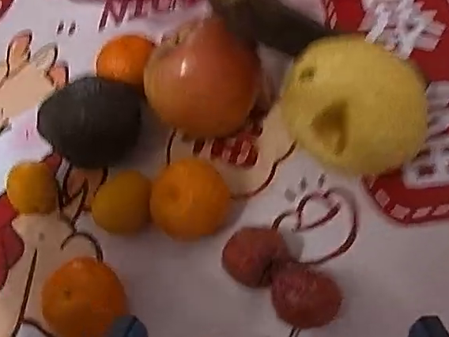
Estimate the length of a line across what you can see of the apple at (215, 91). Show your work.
Actual size: about 6.4 cm
Endpoints: (161, 42), (247, 120)
Apparent size = sqrt((247 - 161)^2 + (120 - 42)^2) = 116 px
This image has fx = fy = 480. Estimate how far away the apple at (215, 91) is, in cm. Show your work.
Distance = focal length * actual size / apparent size = 480 * 6.4 / 116 = 26.5 cm
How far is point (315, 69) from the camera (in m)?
0.21
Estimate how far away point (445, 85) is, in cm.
27.1
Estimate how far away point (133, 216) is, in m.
0.25
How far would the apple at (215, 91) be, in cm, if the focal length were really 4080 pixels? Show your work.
Distance = focal length * actual size / apparent size = 4080 * 6.4 / 116 = 225.1 cm
